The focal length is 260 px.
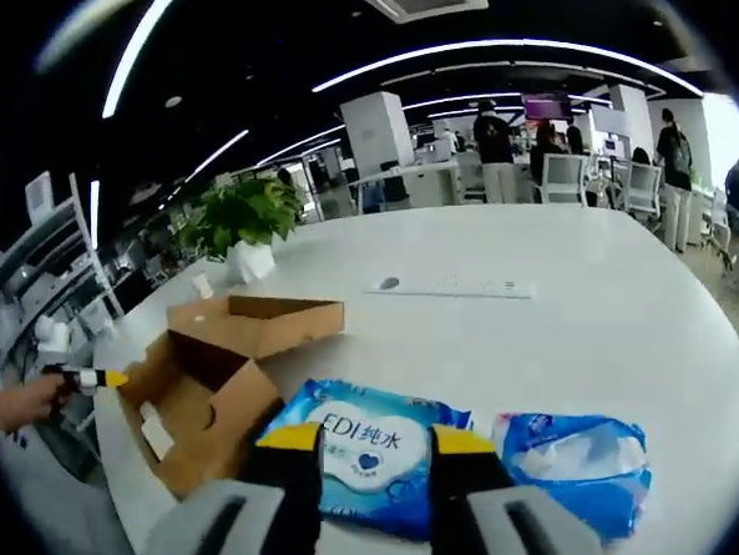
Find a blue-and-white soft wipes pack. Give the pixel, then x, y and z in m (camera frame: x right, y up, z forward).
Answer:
[364, 463], at (-0.004, -0.136, 0.158)

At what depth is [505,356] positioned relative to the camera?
25.5 cm

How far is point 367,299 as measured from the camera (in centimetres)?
44.9

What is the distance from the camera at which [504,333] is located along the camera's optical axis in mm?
286

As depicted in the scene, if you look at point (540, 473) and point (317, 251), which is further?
point (317, 251)

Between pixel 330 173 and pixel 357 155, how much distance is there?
914 millimetres

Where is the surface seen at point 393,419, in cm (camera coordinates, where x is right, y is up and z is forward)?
(1.9, -11.5, 19.1)

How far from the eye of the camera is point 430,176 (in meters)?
2.871

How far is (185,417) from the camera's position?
27.2 cm

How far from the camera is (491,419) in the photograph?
0.192 m

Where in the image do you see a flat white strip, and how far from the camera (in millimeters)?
(451,286), 416 millimeters

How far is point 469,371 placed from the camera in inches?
9.95

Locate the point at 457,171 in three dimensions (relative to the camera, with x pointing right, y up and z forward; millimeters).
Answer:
(1009, 1249, 2759)

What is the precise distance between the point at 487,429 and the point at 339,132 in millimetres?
6478

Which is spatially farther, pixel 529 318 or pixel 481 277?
pixel 481 277

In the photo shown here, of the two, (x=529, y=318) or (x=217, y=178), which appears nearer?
(x=529, y=318)

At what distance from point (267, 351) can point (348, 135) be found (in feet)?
20.259

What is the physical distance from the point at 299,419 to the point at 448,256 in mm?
426

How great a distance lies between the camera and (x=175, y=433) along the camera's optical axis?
9.60 inches
